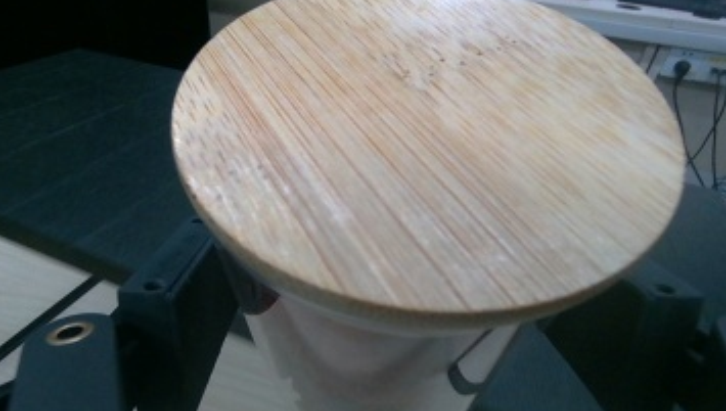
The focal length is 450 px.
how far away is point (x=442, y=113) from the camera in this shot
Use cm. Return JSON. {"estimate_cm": 6.3}
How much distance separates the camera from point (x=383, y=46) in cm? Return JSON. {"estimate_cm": 7.3}
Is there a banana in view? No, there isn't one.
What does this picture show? A white container with a round wooden lid sits between the dark jaws of a gripper, with a power outlet and black cables in the background.
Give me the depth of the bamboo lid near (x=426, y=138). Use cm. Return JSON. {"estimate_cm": 6.0}
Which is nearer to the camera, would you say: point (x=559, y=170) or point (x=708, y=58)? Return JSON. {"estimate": "point (x=559, y=170)"}
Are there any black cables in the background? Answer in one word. Yes
